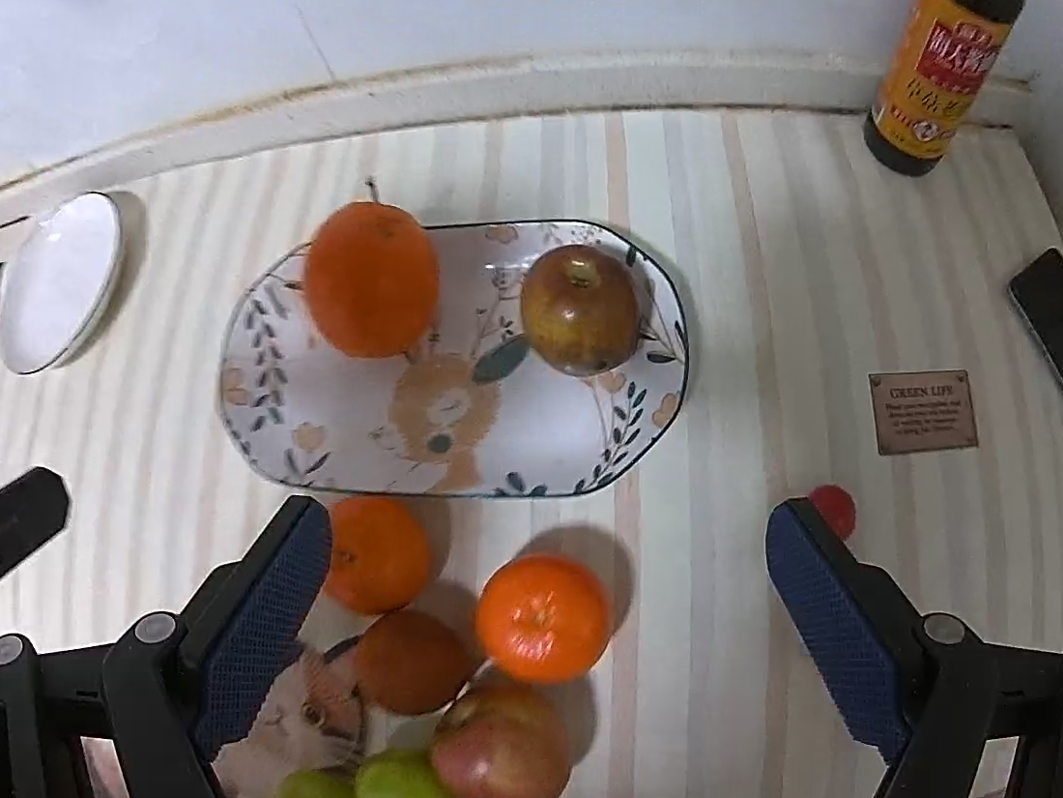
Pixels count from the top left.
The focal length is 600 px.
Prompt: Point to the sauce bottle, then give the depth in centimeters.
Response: column 943, row 51, 26.0cm

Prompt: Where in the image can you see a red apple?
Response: column 503, row 748

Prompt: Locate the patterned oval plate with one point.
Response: column 320, row 380

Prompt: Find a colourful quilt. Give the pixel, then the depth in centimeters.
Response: I can't answer that: there isn't a colourful quilt in the photo.

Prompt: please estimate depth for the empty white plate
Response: Looking through the camera, the empty white plate is about 41.0cm away.

